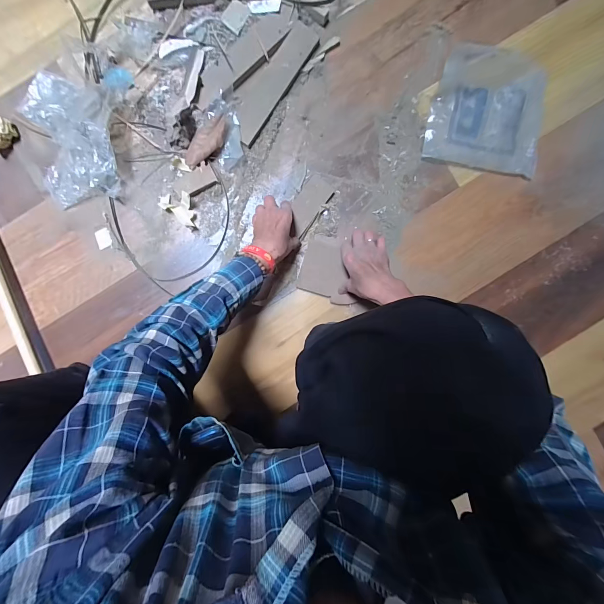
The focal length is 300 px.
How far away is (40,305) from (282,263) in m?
0.485

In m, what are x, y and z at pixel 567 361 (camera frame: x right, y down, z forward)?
(0.582, 0.130, 0.660)

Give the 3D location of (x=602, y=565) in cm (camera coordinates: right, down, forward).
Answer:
(16.7, 14.7, 16.8)

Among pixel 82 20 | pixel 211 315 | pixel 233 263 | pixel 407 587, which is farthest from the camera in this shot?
pixel 82 20

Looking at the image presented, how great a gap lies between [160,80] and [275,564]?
2.463 feet

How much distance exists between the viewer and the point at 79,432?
243mm

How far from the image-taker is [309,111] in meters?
0.593

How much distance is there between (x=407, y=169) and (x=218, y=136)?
0.371 m

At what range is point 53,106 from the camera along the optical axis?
548 millimetres

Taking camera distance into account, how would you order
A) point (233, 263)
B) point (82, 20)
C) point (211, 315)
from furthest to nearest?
point (82, 20) → point (233, 263) → point (211, 315)

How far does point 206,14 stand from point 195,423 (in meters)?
0.719

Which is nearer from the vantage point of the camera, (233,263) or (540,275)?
(233,263)

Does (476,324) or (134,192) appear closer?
(476,324)

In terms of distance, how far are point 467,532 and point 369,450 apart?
0.245 ft

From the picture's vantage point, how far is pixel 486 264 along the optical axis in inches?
23.88

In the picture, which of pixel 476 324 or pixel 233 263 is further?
pixel 233 263

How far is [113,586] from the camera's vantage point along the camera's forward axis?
0.158 m

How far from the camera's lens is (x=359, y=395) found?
0.235 metres

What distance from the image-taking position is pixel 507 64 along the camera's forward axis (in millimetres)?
590

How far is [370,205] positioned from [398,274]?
150mm

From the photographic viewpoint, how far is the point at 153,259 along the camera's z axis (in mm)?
602

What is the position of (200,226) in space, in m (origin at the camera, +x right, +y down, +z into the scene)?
(-0.203, -0.150, 0.600)

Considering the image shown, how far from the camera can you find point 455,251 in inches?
23.85
